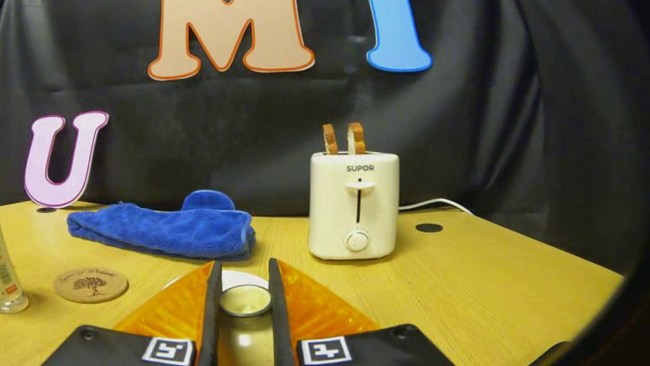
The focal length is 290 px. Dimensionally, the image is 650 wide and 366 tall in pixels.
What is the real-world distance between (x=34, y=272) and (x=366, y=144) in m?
0.713

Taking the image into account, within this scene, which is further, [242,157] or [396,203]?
[242,157]

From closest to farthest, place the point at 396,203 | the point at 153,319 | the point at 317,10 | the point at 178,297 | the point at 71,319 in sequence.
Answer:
the point at 153,319 → the point at 178,297 → the point at 71,319 → the point at 396,203 → the point at 317,10

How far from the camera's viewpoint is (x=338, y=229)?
40.2cm

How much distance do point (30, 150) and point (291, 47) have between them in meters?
0.863

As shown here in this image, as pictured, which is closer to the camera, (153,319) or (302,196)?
(153,319)

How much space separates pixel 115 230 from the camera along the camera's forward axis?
1.223 feet

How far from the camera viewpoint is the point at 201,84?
560 mm

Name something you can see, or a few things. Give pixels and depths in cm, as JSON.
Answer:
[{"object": "blue cloth", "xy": [166, 226], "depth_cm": 41.4}, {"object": "round coaster", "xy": [91, 284], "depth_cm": 23.6}, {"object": "white toaster", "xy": [353, 207], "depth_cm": 39.5}]

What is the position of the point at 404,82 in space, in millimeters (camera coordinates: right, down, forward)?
(210, -268, 641)

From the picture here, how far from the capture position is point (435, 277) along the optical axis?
1.156 feet

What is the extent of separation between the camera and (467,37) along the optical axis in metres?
0.612

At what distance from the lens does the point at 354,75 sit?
0.621 m

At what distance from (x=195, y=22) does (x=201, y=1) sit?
0.222 feet

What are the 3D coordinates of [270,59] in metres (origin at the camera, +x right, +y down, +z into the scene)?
(-0.113, -0.314, 0.567)

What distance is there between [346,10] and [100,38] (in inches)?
26.96

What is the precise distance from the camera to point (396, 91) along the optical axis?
64.6 cm

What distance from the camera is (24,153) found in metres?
0.499
